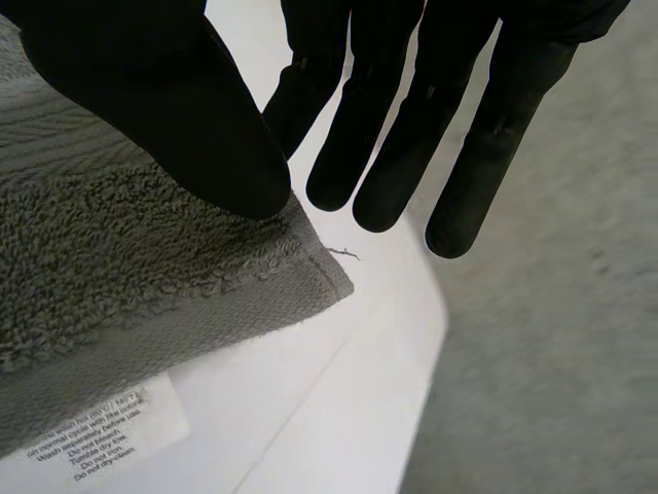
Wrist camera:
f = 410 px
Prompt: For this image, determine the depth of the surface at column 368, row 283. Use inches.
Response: approximately 16.6 inches

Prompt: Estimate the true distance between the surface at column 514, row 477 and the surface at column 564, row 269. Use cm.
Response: approximately 37.6 centimeters

